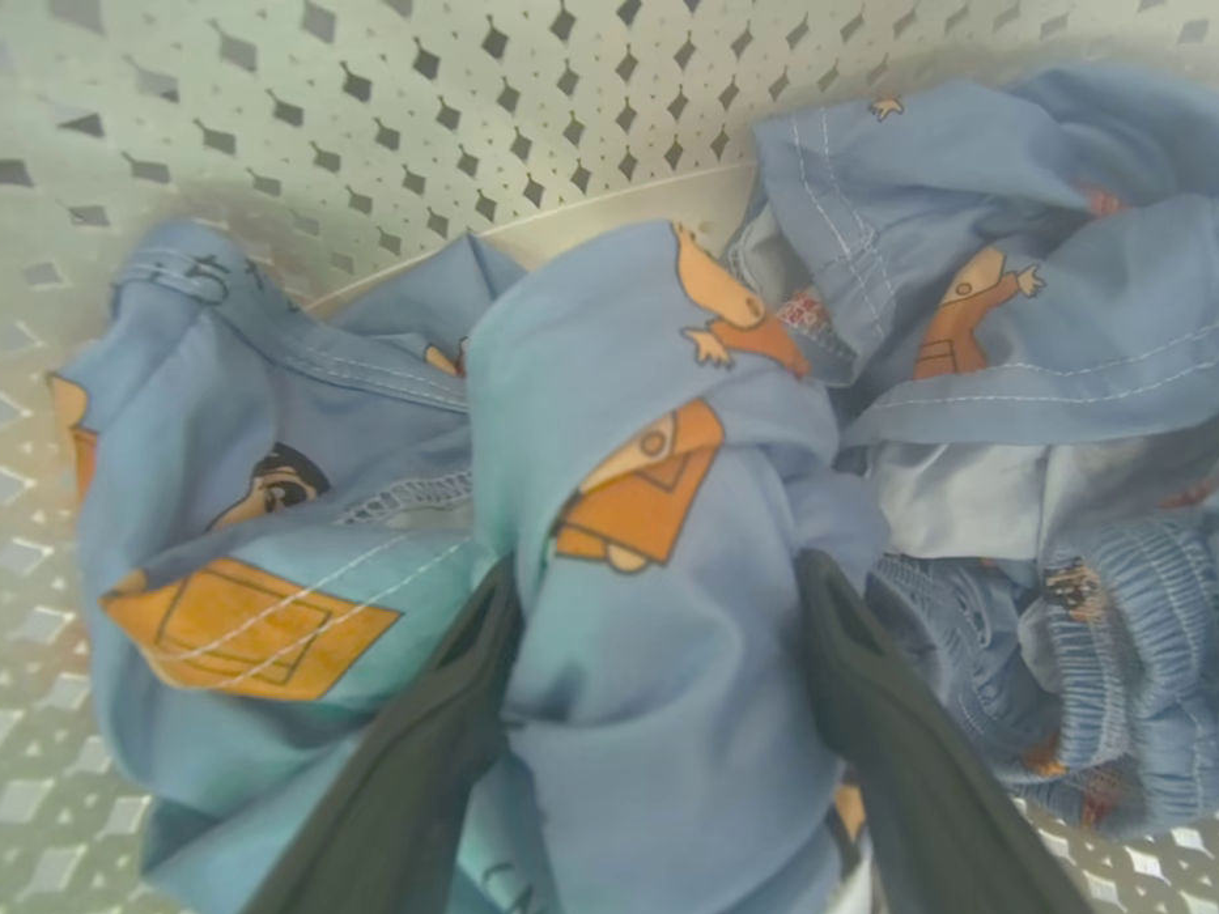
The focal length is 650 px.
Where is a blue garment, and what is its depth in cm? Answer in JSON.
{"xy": [1104, 250], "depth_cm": 12.7}
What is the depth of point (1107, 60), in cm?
12.4
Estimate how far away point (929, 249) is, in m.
0.143
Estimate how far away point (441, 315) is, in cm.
14.8
